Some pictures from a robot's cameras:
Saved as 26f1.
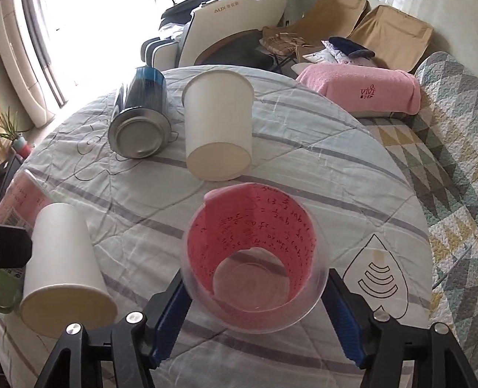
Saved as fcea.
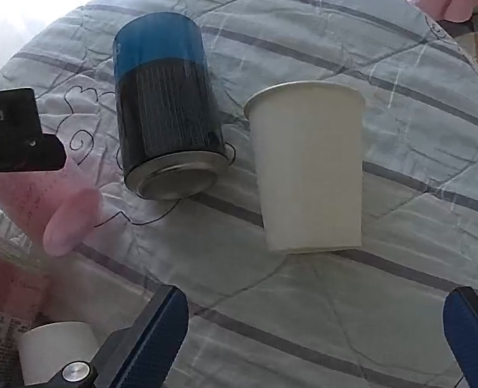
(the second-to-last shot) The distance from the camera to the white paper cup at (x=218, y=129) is 16.8 cm.
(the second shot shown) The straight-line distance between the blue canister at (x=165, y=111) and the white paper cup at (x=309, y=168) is 8.8 cm.
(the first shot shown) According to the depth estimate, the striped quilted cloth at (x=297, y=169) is 20.6 cm from the camera.
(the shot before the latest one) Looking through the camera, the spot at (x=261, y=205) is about 11.8 cm away.
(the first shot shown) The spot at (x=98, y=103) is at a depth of 31.2 cm.
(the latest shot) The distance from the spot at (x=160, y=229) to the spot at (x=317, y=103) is 13.1 cm.
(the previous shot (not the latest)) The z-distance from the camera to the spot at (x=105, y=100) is 31.3 cm.
